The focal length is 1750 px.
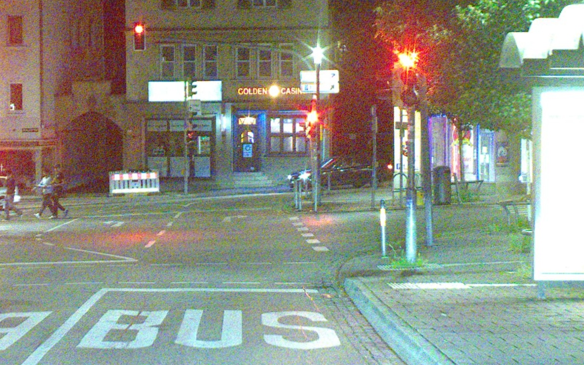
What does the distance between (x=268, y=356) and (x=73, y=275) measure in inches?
431

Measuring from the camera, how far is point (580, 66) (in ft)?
49.9

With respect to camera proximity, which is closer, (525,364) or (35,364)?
(525,364)

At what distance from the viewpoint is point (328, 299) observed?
67.9 feet

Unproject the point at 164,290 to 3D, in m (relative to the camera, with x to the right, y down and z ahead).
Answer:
(-1.60, 1.34, 21.90)

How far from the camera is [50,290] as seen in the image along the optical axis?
21831 mm

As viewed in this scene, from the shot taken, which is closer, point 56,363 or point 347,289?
point 56,363

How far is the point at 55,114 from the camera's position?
3135 inches

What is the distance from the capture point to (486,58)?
21.5m

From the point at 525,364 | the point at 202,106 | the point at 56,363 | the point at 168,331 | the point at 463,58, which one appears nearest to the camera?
the point at 525,364

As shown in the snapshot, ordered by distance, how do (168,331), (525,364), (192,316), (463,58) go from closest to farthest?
(525,364), (168,331), (192,316), (463,58)

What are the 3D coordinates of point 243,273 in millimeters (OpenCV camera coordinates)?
(-692, 1285, 24872)

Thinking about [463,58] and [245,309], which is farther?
[463,58]

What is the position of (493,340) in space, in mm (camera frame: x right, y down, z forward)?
(1627, 1263, 14151)

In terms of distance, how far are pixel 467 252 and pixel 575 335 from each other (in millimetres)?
13376

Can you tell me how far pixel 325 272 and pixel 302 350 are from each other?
1052 cm

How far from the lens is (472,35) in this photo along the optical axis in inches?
861

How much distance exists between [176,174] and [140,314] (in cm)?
6054

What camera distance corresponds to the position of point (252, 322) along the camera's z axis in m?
17.3

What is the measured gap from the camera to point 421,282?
20775 millimetres

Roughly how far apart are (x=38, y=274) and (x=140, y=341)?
986 centimetres

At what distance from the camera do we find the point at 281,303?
1992 centimetres

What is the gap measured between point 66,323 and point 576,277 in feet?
17.4
